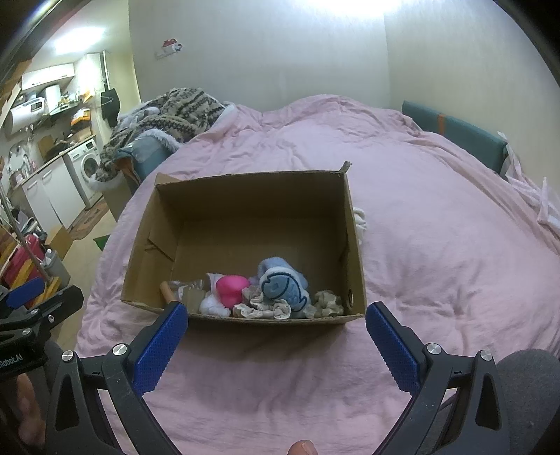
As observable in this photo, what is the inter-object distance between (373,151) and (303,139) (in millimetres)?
342

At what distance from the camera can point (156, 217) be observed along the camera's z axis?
0.295 metres

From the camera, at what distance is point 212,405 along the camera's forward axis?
0.628 ft

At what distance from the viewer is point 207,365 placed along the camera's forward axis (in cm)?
23.2

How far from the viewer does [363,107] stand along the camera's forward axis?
1.149 m

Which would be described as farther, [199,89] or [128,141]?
[199,89]

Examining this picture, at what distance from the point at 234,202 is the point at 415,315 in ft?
1.062

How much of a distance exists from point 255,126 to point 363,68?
1112 mm

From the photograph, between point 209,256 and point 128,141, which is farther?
point 128,141

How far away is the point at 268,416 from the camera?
0.178 metres

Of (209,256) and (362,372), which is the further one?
(209,256)

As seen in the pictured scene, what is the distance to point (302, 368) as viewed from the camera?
0.726 feet

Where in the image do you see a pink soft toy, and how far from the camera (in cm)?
(229,288), 27.3 cm

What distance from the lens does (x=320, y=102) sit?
4.122 feet

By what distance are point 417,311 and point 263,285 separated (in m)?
0.227

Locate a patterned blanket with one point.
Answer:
[165, 112]

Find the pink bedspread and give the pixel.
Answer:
(438,238)

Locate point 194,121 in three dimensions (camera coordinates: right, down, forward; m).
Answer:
(-0.364, -0.523, 0.779)

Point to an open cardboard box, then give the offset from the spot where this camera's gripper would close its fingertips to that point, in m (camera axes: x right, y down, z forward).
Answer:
[252, 189], offset (-0.038, -0.113, 0.173)

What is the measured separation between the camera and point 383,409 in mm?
164

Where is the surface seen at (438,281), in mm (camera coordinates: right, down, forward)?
(266, 65, 280)

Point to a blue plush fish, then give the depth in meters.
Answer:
[284, 284], 0.244 meters
